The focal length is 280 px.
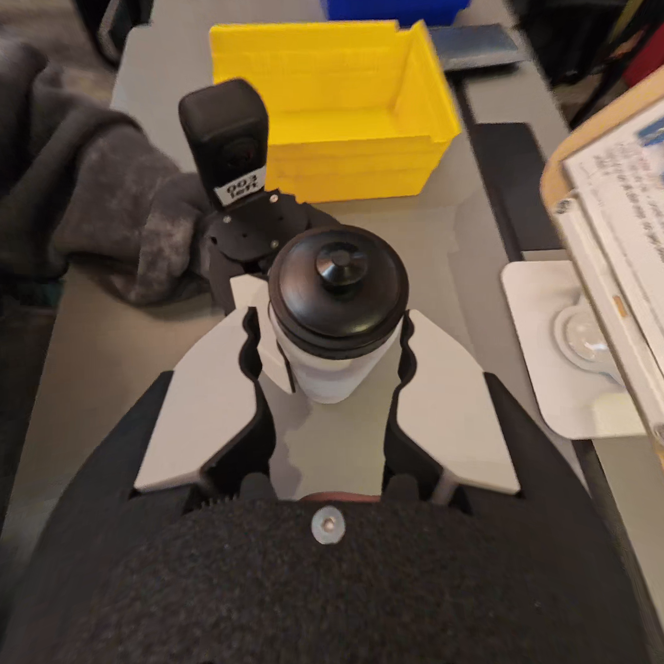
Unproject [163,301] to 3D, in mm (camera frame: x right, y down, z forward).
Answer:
(-192, -35, 318)

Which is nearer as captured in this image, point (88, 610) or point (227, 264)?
point (88, 610)

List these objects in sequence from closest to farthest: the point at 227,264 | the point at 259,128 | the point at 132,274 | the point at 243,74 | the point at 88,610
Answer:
the point at 88,610 < the point at 259,128 < the point at 227,264 < the point at 132,274 < the point at 243,74

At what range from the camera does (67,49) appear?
59.03 inches

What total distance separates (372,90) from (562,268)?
1.287 ft

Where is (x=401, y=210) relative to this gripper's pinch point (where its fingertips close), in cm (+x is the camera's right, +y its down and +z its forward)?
(10.2, -16.7, 26.3)

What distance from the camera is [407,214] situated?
40.5 centimetres

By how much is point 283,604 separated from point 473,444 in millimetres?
50

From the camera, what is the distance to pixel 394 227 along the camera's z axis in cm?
39.6

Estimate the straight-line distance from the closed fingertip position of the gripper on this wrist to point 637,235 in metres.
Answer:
0.26

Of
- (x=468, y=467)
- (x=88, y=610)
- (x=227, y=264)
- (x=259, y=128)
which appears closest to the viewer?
(x=88, y=610)

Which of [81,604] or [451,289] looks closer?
[81,604]

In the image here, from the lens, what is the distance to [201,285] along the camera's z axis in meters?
0.34

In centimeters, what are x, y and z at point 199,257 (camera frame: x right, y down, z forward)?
(-14.0, -7.9, 29.4)

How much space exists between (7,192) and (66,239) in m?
0.07

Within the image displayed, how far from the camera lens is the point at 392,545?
0.153ft

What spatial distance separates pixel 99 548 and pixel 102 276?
0.40 metres

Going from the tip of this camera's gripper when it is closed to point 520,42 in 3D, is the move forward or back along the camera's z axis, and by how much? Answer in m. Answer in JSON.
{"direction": "forward", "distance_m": 0.410}

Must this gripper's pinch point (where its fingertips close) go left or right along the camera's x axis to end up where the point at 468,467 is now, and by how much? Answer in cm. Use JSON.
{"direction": "right", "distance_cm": 3.1}

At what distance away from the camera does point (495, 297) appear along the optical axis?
36.6 cm

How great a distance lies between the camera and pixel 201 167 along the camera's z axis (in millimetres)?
167

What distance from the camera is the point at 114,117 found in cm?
32.3

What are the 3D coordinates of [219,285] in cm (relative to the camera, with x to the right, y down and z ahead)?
(-8.1, -3.4, 20.1)

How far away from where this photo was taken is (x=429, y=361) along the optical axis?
3.65 inches

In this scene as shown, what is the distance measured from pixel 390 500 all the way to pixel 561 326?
1.317 feet

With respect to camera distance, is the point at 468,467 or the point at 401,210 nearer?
the point at 468,467

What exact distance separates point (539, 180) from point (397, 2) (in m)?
0.45
